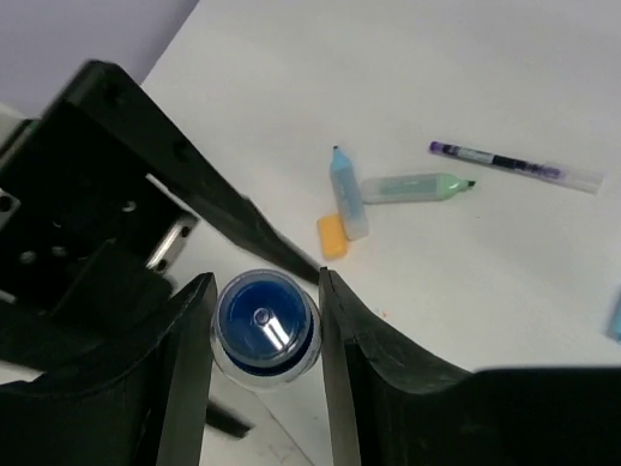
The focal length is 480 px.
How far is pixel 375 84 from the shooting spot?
0.49 metres

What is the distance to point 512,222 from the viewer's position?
397mm

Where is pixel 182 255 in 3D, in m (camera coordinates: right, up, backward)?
(-0.151, -0.027, -0.553)

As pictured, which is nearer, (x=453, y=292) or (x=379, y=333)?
(x=379, y=333)

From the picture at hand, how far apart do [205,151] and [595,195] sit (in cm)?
41.6

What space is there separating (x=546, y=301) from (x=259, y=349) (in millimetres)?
312

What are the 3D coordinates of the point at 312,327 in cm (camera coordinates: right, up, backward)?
(0.0, -2.6, -13.0)

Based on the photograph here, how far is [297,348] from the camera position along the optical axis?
127 millimetres

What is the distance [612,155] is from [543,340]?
15.4 centimetres

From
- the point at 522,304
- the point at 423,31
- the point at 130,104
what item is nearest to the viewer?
the point at 130,104

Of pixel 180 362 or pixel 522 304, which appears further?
pixel 522 304

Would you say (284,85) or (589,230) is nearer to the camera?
(589,230)

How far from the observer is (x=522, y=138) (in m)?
0.41

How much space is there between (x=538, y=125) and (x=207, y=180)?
1.084 feet

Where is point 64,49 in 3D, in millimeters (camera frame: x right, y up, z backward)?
(-333, 248, -613)

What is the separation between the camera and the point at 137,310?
187 mm

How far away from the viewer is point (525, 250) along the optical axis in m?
0.39

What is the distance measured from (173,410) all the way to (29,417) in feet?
0.15

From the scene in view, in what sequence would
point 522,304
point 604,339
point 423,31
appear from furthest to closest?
point 423,31 > point 522,304 > point 604,339

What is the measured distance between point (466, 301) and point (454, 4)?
11.76 inches

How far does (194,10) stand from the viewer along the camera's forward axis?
0.67 meters

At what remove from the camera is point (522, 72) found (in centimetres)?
42.7

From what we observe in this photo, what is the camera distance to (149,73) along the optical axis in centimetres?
68.3
